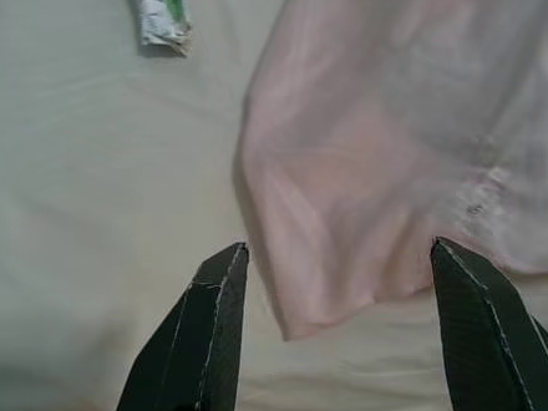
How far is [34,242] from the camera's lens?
0.28 meters

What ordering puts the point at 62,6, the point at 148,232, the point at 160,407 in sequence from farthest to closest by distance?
the point at 62,6, the point at 148,232, the point at 160,407

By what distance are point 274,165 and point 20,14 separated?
0.23m

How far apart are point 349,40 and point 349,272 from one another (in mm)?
151

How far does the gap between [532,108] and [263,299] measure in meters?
0.16

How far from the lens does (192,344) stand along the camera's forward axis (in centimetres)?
7.9

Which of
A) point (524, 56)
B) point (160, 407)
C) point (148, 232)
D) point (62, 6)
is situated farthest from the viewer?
point (62, 6)

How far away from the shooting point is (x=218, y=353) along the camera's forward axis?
0.274 ft

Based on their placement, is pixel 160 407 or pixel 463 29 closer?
pixel 160 407

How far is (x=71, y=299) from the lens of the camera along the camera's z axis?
0.27 metres

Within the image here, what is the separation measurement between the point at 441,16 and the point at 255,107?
120 mm

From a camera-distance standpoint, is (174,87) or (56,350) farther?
(174,87)

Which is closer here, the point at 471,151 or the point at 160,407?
the point at 160,407

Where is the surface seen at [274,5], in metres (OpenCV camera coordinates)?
(0.001, -0.148, 0.371)

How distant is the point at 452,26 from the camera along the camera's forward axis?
245 mm

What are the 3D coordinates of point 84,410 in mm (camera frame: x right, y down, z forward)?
(-97, 105, 261)

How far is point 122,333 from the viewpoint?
26.2 centimetres

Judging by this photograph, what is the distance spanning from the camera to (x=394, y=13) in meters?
0.28

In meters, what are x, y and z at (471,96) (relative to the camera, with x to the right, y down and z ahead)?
(0.088, -0.049, 0.225)

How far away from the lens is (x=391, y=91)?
259 mm

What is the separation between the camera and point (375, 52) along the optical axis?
28.4 cm

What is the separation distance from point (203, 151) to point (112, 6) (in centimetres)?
14.6

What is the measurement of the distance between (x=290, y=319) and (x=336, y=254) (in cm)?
4.3
